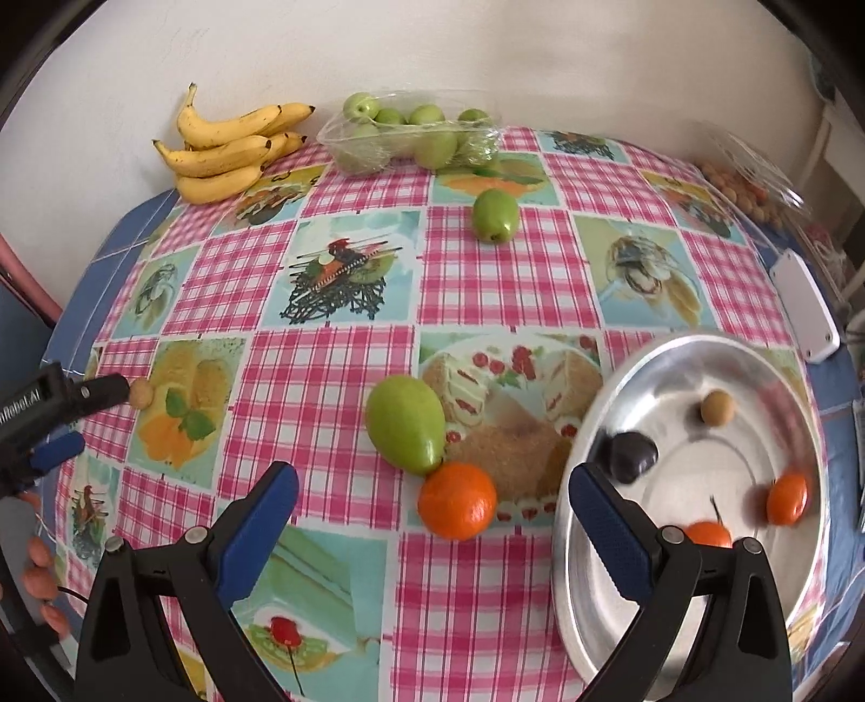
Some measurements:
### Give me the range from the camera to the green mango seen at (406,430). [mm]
148 mm

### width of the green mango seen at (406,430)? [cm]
3.8 cm

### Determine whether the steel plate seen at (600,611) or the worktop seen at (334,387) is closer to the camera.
the steel plate

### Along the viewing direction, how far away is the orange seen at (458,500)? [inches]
5.3 in

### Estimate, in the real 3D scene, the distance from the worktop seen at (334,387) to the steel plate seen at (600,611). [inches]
7.9 in

